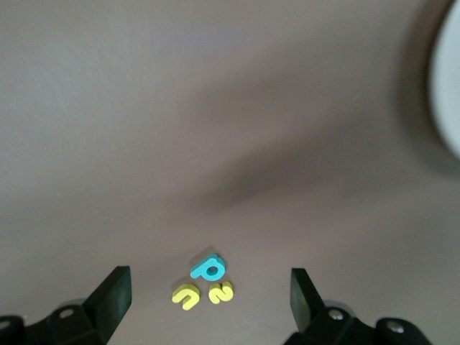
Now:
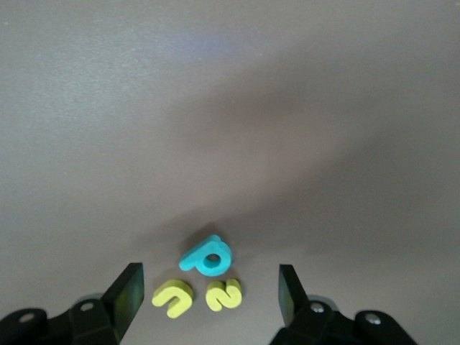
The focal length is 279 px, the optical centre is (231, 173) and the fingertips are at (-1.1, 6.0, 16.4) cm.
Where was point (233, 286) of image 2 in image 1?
[227, 286]
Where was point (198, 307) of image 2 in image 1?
[203, 302]
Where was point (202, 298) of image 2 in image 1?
[206, 295]
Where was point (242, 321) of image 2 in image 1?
[234, 309]
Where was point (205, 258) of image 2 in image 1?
[207, 269]
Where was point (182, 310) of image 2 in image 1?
[193, 304]
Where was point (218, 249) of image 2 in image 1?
[216, 263]
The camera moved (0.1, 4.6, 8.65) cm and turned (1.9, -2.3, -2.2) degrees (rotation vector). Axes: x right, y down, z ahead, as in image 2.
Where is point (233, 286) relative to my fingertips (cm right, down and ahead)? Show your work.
In image 1: (227, 286)
Lens distortion: small
With the camera's turn undone = (227, 286) rotated by (-1.9, 2.3, 2.2) degrees = (234, 297)
Parallax in y = 297 - 286 = 11 px
Pixels from centre = 297 - 173 = 124 px
Depth = (focal length · move down - pixels from centre · move ahead) / parallax = (279 · 4.6 - 124 · 8.65) / 11 = (1283.4 - 1072.6) / 11 = 210.8 / 11 = 19.2 cm
Right of the camera = (x - centre x) · depth / focal length = (233 - 231) · 19.2 / 279 = 0.1 cm
Down from the camera = (y - centre y) · depth / focal length = (286 - 173) · 19.2 / 279 = 7.8 cm
From the fingertips = (right, down, depth) - fingertips = (0.1, 7.8, 19.2) - (-1.1, 6.0, 16.4) = (1.2, 1.8, 2.8) cm
Between the fingers? no
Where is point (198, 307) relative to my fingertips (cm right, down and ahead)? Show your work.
In image 1: (203, 302)
Lens distortion: small
With the camera's turn undone = (203, 302) rotated by (-1.9, 2.3, 2.2) degrees = (209, 312)
Parallax in x = 209 - 198 = 11 px
Pixels from centre = 209 - 231 = -22 px
Depth = (focal length · move right - pixels from centre · move ahead) / parallax = (279 · 0.1 - (-22) · 8.65) / 11 = (27.9 - (-190.3)) / 11 = 218.2 / 11 = 19.8 cm
Right of the camera = (x - centre x) · depth / focal length = (198 - 231) · 19.8 / 279 = -2.3 cm
Down from the camera = (y - centre y) · depth / focal length = (307 - 173) · 19.8 / 279 = 9.5 cm
From the fingertips = (right, down, depth) - fingertips = (-2.3, 9.5, 19.8) - (-1.1, 6.0, 16.4) = (-1.2, 3.5, 3.4) cm
Between the fingers? no
